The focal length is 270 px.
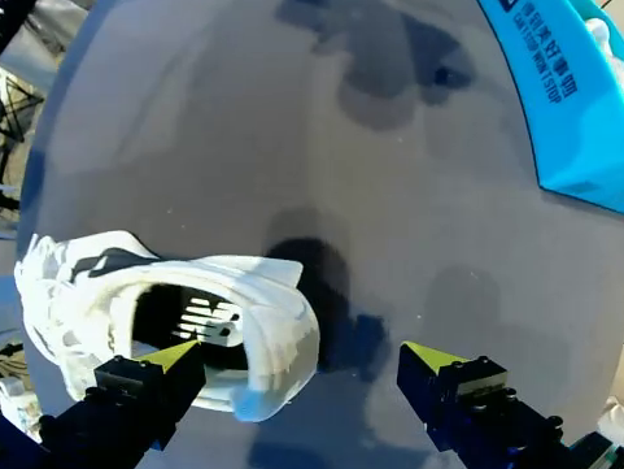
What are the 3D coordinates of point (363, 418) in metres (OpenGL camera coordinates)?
(0.047, -0.159, -0.196)

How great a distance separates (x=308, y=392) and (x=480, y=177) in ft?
0.798

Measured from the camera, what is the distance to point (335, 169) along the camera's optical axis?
21.2 cm

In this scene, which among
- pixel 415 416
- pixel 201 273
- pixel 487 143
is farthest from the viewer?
pixel 487 143

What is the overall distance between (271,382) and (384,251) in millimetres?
146

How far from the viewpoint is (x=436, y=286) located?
0.206m

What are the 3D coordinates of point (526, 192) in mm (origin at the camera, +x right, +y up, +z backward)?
(220, 45, -215)

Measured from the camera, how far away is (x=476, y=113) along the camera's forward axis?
0.723 feet

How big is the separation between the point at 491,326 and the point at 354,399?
141 millimetres

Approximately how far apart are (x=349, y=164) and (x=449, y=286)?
13.1 centimetres

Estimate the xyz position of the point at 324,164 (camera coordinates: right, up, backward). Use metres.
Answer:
(0.010, 0.056, -0.212)

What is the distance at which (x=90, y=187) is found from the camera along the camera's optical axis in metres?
0.208

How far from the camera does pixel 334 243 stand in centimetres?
20.7

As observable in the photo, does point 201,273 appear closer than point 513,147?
Yes

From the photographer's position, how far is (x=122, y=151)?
0.693ft

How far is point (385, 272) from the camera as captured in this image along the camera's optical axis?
206mm

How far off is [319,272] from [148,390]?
0.157 metres

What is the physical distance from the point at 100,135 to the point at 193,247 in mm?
175

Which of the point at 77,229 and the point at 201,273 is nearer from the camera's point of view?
the point at 201,273

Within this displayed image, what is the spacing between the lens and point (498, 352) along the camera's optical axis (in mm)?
201

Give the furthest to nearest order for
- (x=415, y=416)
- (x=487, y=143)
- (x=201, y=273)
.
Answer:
1. (x=487, y=143)
2. (x=415, y=416)
3. (x=201, y=273)

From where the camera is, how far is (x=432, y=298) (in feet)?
0.673

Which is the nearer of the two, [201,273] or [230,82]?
[201,273]
